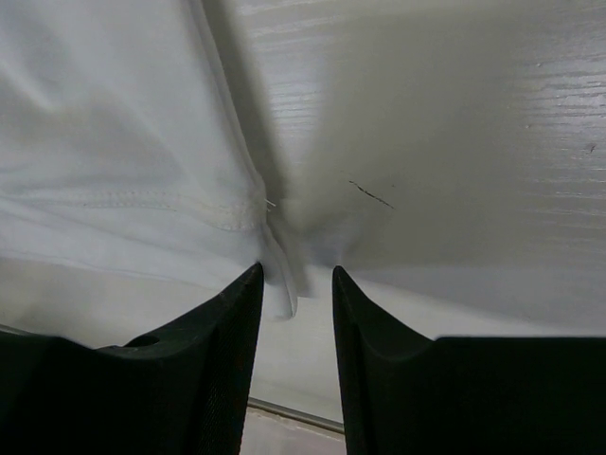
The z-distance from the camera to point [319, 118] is 10.6 cm.
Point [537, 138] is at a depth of 9.0 cm.
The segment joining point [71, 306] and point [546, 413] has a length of 36.0 cm.
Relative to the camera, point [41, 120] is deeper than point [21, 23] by 2.4 cm.
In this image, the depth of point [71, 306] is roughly 30.9 cm.
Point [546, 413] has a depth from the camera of 3.0 cm.
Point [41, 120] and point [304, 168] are 9.7 cm apart.
